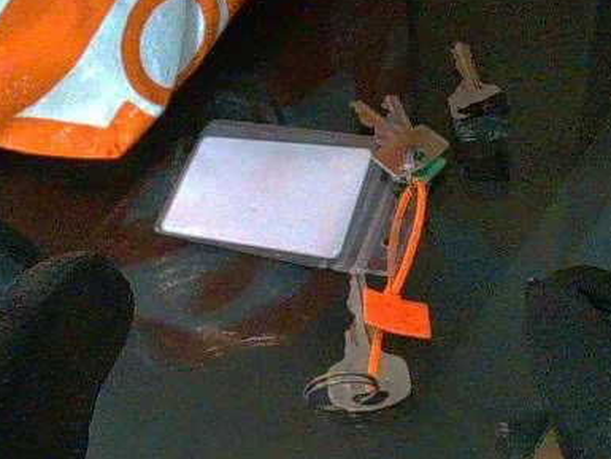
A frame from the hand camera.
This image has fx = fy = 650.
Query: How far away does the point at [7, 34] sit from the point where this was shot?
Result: 24.6 centimetres.
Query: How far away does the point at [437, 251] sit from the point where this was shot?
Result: 24.4 centimetres.
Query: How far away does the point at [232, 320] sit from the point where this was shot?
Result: 25.2 centimetres.
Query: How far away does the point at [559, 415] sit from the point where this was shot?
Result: 8.9 centimetres.
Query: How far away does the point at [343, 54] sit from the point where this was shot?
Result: 30.6 centimetres.
